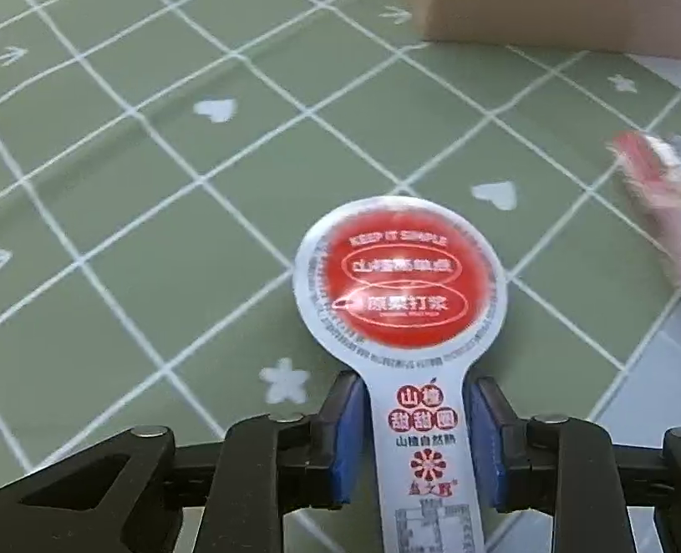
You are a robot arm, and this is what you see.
i need the depth for the spot at 318,261
Report lengths in centimetres.

17

Find the depth of the spot at 591,43. Report lengths in centimetres.

26

I'd like to know the distance between the spot at 153,367 and the spot at 419,388. Report lengths in centimetres.

8

How far from the spot at 44,124 is the spot at 43,230, in centimetres?

5

how far away is the spot at 163,83 from the camera in this shot
Report lengths in centimetres.

23

Measure the spot at 318,261 to the spot at 591,43, straight line. Report lengths in centimetres.

18

